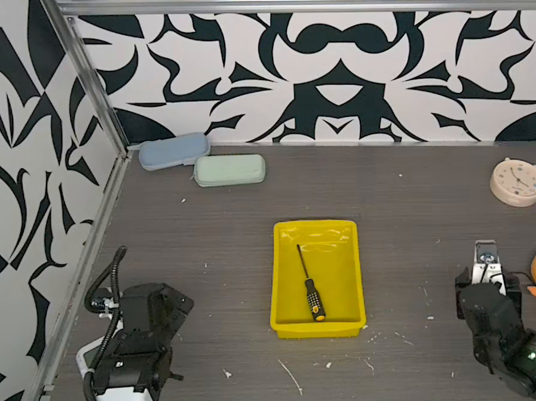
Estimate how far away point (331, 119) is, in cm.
122.7
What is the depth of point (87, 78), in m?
1.089
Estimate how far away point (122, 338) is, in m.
0.632
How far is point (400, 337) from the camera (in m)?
0.901
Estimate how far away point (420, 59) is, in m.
1.091
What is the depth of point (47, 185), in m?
0.951
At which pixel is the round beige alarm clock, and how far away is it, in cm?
(514, 182), 112.4 cm
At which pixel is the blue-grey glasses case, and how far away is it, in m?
(153, 154), 1.183 m
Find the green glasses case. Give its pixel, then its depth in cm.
(238, 169), 114.5 cm
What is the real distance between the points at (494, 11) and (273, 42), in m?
0.497
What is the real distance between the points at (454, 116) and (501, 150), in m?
0.169
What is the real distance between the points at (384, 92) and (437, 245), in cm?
41.0
